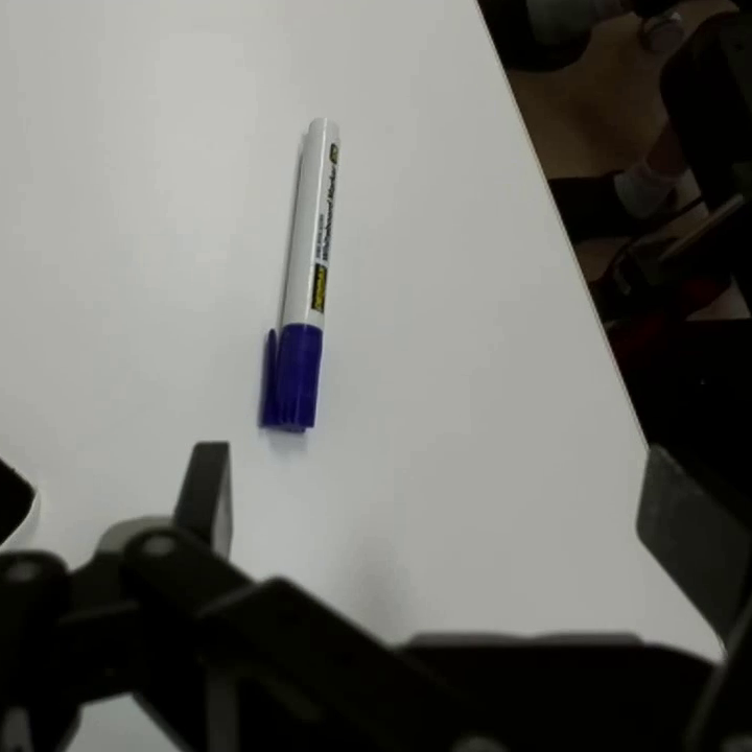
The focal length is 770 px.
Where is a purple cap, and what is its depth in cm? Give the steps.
Pixel: (290, 358)
Edge pixels: (286, 430), (295, 323)
Span in pixels = sqrt((295 - 286)^2 + (430 - 323)^2) = 107 px
Real span ≈ 3.9 cm
Depth = focal length * real span / span in pixels = 770 * 3.9 / 107 = 28.1 cm
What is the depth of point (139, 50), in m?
0.324
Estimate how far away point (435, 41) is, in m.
0.359
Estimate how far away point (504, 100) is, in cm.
35.5
